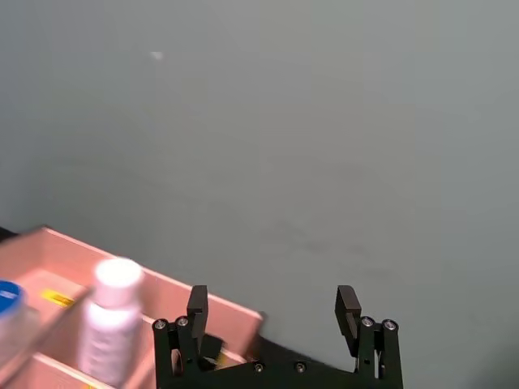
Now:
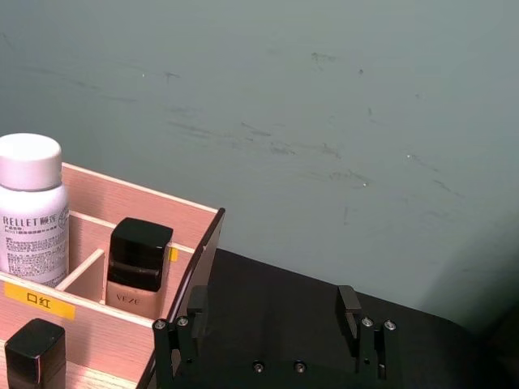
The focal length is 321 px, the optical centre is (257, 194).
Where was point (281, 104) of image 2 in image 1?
[314, 208]
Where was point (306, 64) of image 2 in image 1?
[337, 176]
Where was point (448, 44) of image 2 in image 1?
[464, 167]
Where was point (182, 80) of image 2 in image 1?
[227, 183]
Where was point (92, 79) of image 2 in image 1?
[150, 177]
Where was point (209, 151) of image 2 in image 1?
[247, 243]
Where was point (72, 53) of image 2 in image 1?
[137, 155]
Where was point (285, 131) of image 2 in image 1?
[316, 231]
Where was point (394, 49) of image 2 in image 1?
[416, 169]
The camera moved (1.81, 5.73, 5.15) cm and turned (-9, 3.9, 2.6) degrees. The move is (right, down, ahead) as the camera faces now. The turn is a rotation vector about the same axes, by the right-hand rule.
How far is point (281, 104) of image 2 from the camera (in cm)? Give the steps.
Same point in image 1: (314, 208)
Lens distortion: small
Corrected for the turn = (314, 208) rotated by (9, -3.9, -2.6) degrees = (291, 155)
Shift in y = 155 - 104 = 51 px
Pixels from centre = 155 - 194 = -39 px
Depth = (focal length * move down - pixels from centre * move ahead) / shift = (321 * 5.73 - (-39) * 5.15) / 51 = (1839.33 - (-200.85)) / 51 = 2040.18 / 51 = 40.0 cm
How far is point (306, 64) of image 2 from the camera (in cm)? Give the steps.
Same point in image 1: (337, 176)
Lens distortion: small
Corrected for the turn = (337, 176) rotated by (9, -3.9, -2.6) degrees = (314, 122)
Shift in y = 122 - 64 = 58 px
Pixels from centre = 122 - 194 = -72 px
Depth = (focal length * move down - pixels from centre * move ahead) / shift = (321 * 5.73 - (-72) * 5.15) / 58 = (1839.33 - (-370.8)) / 58 = 2210.13 / 58 = 38.1 cm
